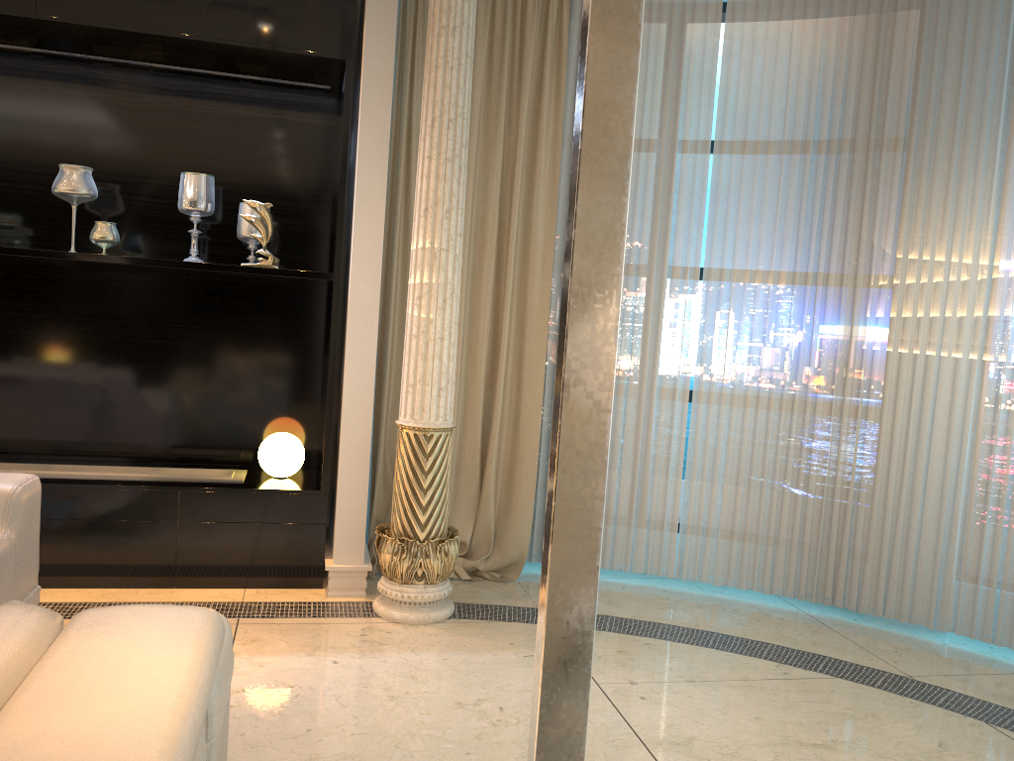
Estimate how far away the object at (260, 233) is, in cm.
386.4
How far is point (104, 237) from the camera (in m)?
3.798
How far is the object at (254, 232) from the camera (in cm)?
409.5
